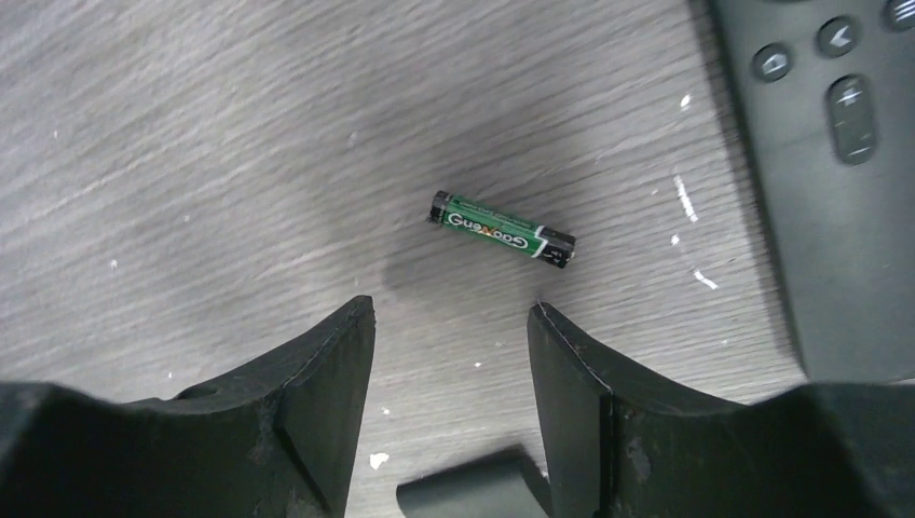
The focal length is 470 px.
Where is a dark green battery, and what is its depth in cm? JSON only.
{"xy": [462, 215], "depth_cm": 13.9}
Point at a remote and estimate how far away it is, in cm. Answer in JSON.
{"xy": [818, 53], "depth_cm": 10.0}
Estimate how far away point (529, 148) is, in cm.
13.2
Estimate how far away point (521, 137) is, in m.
0.131
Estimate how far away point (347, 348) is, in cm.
11.5
